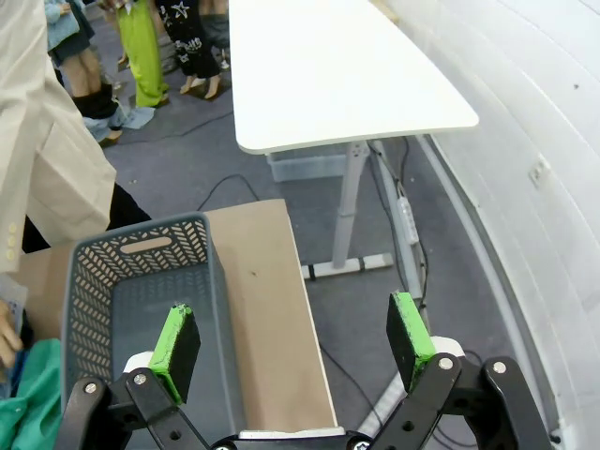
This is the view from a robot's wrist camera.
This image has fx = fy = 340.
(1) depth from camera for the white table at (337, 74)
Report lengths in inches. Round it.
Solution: Roughly 33 in.
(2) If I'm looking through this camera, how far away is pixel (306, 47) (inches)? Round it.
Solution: Approximately 37 in.
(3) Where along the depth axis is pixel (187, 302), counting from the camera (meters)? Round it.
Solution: It's about 0.51 m away.
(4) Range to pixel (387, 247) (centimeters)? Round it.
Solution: Close to 157 cm.
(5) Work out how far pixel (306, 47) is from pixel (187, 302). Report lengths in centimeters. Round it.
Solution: I'd say 83 cm.
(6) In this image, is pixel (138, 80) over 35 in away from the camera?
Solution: yes
